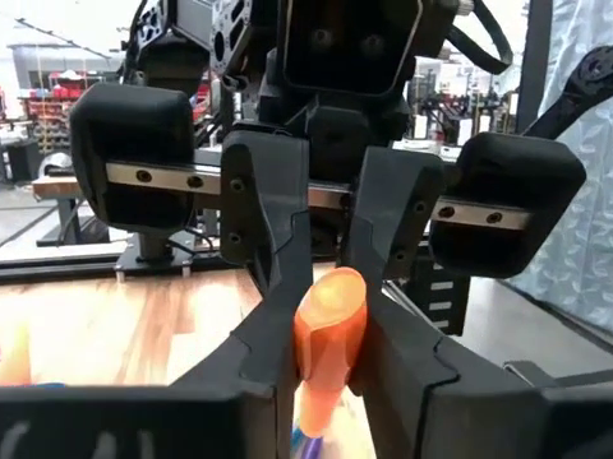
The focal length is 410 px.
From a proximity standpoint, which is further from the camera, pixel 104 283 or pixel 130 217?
pixel 104 283

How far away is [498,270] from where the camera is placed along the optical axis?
0.189 metres

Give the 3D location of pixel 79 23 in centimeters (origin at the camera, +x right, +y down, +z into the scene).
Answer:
(-269.9, -245.5, 480.2)

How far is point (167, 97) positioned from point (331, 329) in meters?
0.110

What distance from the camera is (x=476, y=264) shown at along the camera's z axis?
19.1 cm

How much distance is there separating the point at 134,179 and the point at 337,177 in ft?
0.264

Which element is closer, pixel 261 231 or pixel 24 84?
pixel 261 231

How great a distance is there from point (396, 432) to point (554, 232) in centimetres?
294.1

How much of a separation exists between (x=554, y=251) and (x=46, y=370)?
9.284 ft

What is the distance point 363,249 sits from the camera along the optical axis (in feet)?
0.427

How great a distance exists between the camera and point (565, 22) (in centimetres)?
233.9

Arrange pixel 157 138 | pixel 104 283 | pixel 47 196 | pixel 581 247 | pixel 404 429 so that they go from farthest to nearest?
1. pixel 581 247
2. pixel 47 196
3. pixel 104 283
4. pixel 157 138
5. pixel 404 429

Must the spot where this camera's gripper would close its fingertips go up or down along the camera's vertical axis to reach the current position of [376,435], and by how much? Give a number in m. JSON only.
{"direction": "down", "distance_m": 0.021}

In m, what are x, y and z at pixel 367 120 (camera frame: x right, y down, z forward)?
(0.024, -0.043, 0.164)

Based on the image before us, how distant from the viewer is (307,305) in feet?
0.277

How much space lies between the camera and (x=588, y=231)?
2393mm

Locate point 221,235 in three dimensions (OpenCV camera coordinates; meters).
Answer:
(-0.033, 0.002, 0.160)

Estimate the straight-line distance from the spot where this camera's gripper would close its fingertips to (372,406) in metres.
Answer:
0.030

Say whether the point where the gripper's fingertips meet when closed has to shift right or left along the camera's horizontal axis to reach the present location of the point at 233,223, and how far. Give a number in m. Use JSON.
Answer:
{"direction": "left", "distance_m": 0.034}

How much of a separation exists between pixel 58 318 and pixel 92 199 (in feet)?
1.646

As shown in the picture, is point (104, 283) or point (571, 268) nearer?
point (104, 283)

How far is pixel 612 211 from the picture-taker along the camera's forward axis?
7.423ft

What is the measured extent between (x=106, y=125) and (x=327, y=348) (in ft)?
0.377

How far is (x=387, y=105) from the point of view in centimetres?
16.9

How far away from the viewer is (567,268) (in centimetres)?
254.3

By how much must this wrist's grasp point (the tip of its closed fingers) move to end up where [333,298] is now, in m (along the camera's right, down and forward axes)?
(-0.001, -0.006, -0.026)

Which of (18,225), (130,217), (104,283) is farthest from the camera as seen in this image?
(18,225)
